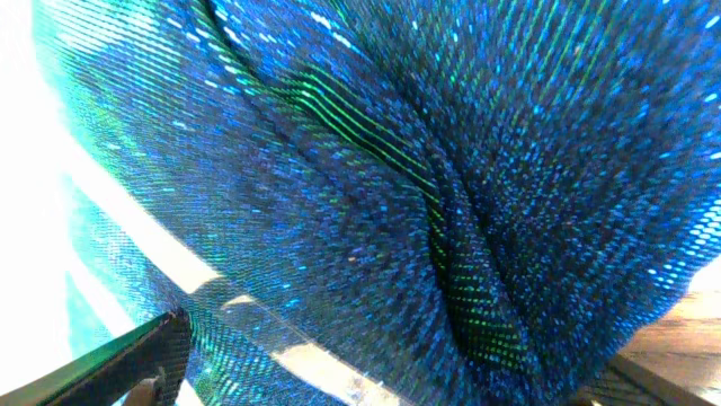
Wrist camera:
| the point at <697, 289> distance to camera (centimetres) | 7.7 |
| farther item, the point at <621, 359> vs the point at <178, 340> | point at <178, 340> |
| nearest pick (the point at <103, 368>, the point at <647, 341>) | point at <103, 368> |
| the point at <702, 319> distance from lens (centimetres) | 7.9 |
